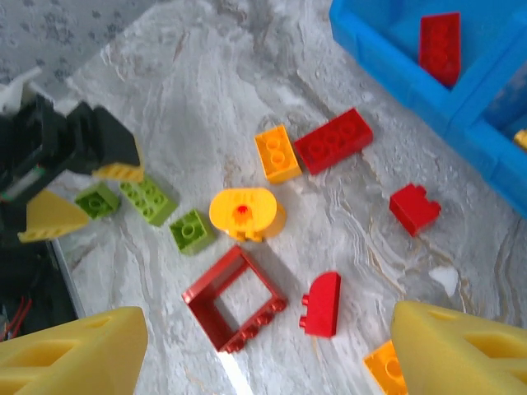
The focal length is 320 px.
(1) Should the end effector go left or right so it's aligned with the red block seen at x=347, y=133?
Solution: right
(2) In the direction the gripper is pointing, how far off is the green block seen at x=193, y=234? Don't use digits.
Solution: nineteen centimetres
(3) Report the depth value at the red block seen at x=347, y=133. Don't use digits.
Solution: twenty-eight centimetres
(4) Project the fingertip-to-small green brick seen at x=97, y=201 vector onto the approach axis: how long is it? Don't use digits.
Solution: twenty-five centimetres
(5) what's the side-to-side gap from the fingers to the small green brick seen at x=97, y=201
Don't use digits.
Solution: eighteen centimetres left
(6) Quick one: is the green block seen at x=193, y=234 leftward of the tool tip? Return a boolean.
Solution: true
